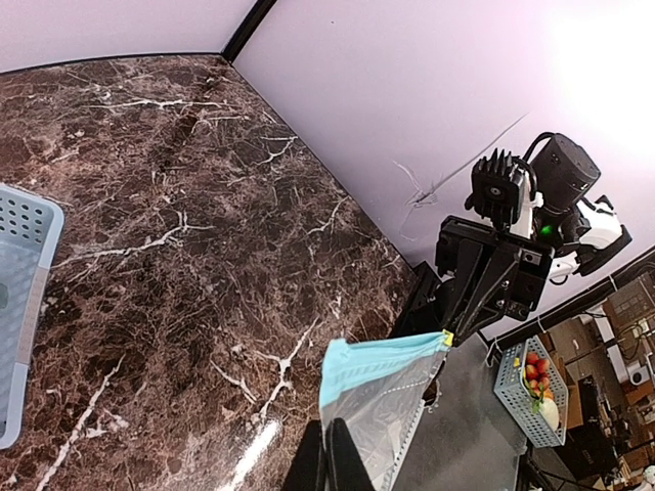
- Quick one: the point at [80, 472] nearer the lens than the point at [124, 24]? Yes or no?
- yes
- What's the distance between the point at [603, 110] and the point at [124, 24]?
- 0.922 m
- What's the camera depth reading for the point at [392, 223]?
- 0.812 m
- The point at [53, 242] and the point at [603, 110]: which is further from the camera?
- the point at [603, 110]
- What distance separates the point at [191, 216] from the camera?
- 0.455 m
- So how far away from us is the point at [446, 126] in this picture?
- 0.669 m
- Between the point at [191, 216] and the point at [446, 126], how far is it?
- 0.531 m
